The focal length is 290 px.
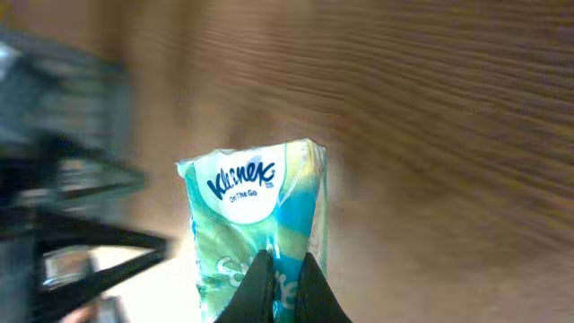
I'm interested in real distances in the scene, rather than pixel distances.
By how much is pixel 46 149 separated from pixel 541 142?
27.7 cm

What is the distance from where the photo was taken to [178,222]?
33.4 cm

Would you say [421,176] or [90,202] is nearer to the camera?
[421,176]

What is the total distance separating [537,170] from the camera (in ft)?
0.316

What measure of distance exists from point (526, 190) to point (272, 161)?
8.8cm

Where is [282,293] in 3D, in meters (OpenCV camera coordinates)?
(0.000, 0.036, 0.079)

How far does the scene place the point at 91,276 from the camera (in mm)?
161

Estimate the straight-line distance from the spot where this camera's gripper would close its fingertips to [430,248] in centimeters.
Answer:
6.8

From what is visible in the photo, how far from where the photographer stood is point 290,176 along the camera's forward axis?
8.4 cm

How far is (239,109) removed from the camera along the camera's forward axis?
0.231 m

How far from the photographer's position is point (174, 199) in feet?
1.112

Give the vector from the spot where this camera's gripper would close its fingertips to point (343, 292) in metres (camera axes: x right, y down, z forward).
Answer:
(0.033, 0.037, 0.063)

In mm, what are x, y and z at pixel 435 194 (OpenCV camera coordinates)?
(63, 14, 121)

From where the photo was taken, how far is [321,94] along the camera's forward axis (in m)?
0.167

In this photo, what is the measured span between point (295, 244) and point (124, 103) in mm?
520

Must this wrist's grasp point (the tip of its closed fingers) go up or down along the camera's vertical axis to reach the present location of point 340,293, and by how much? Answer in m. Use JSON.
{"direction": "down", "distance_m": 0.039}

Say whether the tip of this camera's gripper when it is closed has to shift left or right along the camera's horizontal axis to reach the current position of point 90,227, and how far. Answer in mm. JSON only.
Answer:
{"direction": "left", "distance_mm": 100}

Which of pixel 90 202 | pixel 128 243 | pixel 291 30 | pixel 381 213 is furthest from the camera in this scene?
pixel 90 202

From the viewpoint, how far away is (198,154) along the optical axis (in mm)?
288

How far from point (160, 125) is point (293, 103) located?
248 mm

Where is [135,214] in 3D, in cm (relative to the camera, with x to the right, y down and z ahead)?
(-23.9, 8.8, 46.6)

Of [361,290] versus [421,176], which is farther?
[361,290]

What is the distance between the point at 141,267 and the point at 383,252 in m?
0.138

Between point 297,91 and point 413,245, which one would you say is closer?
point 413,245

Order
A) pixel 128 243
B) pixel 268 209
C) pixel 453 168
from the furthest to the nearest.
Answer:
1. pixel 128 243
2. pixel 453 168
3. pixel 268 209

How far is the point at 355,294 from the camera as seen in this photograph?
0.152 m

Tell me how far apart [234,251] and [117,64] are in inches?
21.27
